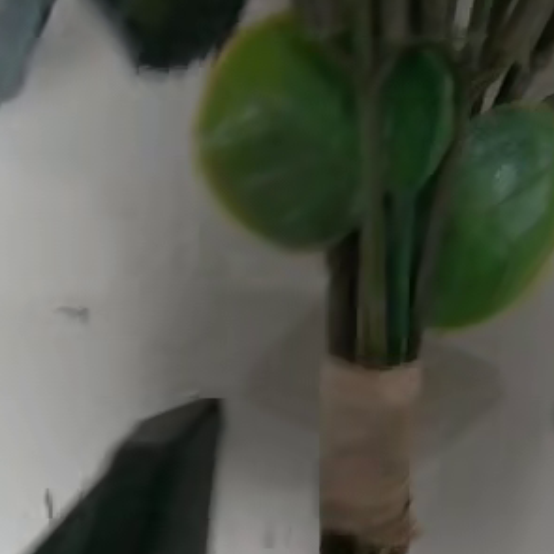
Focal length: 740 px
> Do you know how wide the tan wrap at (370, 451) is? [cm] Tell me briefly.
Probably around 1.2 centimeters.
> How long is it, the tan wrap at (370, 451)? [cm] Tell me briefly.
Around 2.3 centimeters, longest side.
